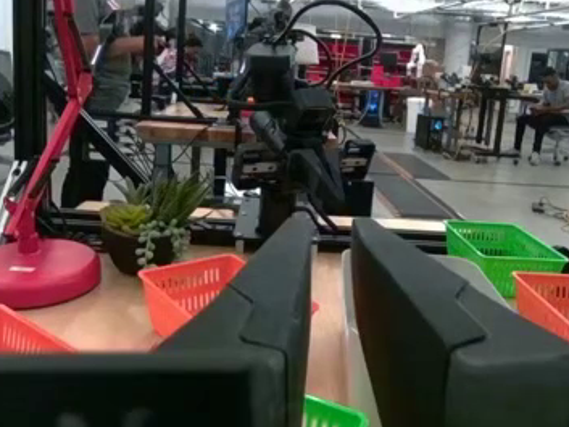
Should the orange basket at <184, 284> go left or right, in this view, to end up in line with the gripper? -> Right.
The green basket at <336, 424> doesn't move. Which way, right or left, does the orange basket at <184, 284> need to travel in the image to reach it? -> Right.
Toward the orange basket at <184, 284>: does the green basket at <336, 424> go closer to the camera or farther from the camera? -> Farther.
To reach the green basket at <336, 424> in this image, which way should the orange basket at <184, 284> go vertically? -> Down.
